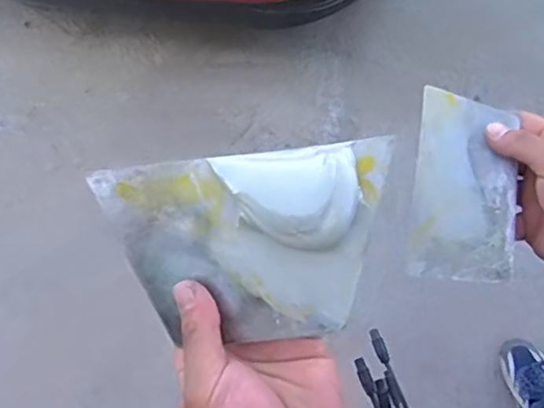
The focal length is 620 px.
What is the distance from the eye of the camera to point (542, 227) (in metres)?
0.415

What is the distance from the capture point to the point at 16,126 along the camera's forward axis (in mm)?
1952

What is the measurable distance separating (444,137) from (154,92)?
153.0 centimetres

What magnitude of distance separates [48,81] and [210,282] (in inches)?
70.71

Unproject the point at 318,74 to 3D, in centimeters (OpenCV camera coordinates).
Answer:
(14.0, -37.8, 178.7)

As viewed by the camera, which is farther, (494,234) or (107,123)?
(107,123)

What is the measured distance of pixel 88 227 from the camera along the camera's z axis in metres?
1.680

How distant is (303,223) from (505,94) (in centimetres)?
150.2

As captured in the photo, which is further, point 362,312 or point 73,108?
point 73,108

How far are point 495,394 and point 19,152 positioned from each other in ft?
4.766

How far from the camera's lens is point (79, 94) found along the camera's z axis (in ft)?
6.421

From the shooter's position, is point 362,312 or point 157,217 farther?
point 362,312

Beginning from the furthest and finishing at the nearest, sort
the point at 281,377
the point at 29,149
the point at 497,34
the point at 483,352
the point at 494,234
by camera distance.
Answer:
the point at 29,149, the point at 497,34, the point at 483,352, the point at 494,234, the point at 281,377

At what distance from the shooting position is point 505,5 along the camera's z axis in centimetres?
168.5

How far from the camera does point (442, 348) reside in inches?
57.13

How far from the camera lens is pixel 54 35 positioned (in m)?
2.046

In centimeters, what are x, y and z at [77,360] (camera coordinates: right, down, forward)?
(-44.9, 36.8, 154.9)

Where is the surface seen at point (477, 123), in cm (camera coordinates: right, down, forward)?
(15.1, -5.9, 43.4)

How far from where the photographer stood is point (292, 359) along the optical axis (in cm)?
36.9

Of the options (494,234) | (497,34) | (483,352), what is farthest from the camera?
(497,34)

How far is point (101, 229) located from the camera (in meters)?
1.671

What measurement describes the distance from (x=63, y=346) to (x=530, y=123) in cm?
137.5

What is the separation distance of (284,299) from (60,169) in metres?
1.565
